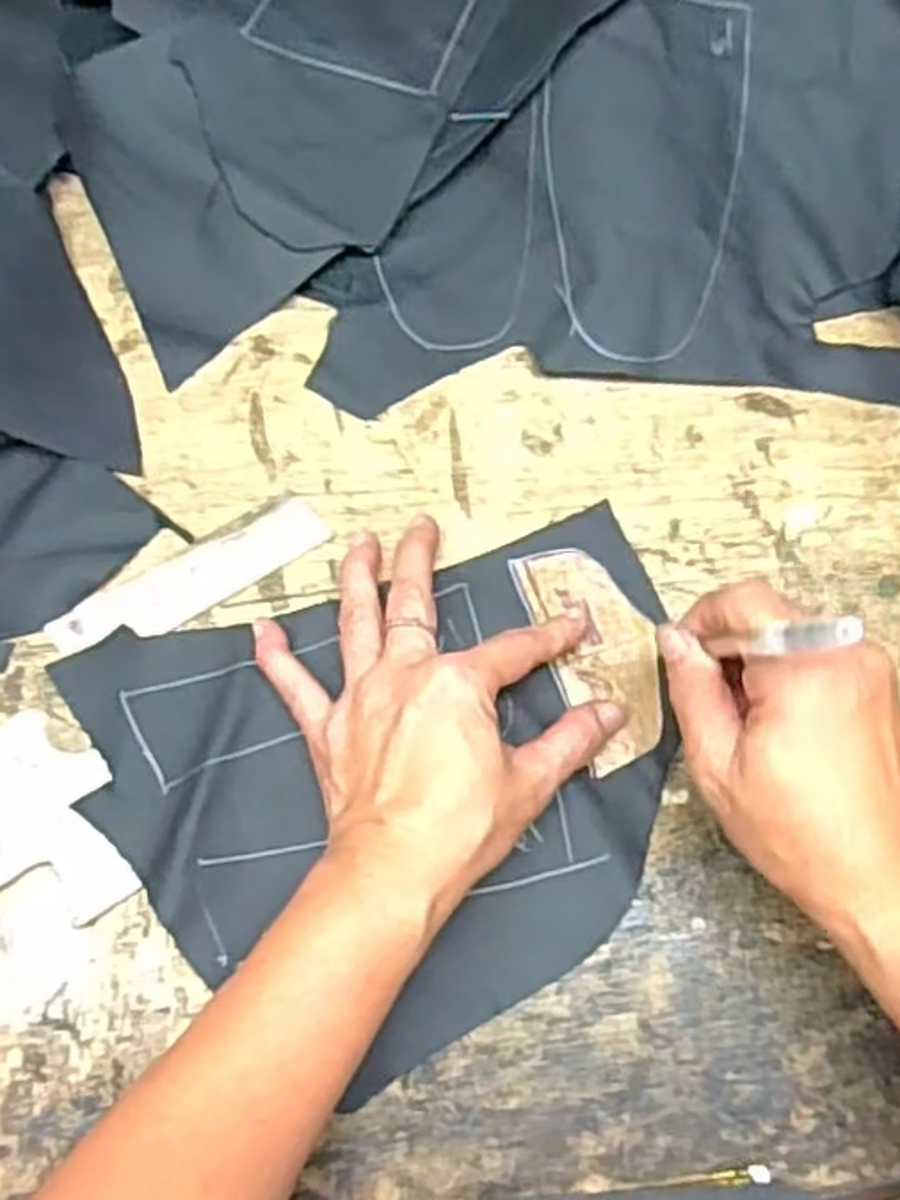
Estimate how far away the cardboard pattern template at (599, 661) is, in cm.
40.9
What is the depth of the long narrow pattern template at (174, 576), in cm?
41.2
